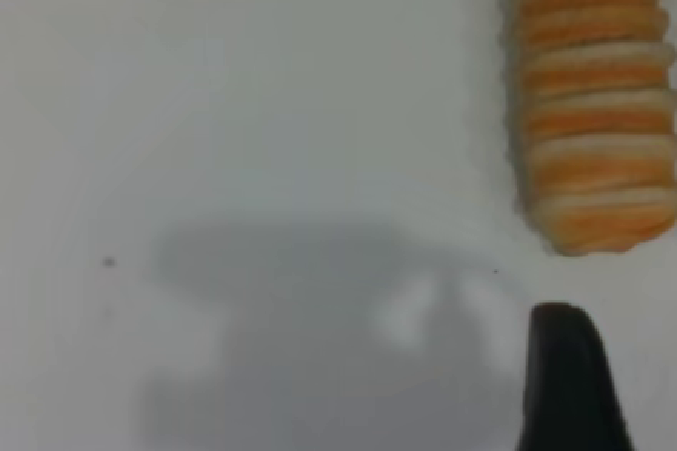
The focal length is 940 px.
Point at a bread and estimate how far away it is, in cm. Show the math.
Location: (600, 145)
Edge pixels: (514, 76), (671, 65)
Size in pixels = sqrt((671 - 514)^2 + (76 - 65)^2) = 157 px
Physical size: about 6.2 cm
Depth = focal length * physical size / size in pixels = 940 * 6.2 / 157 = 37.1 cm
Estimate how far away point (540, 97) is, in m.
0.372
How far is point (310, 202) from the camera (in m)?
0.389
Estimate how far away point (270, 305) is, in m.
0.380
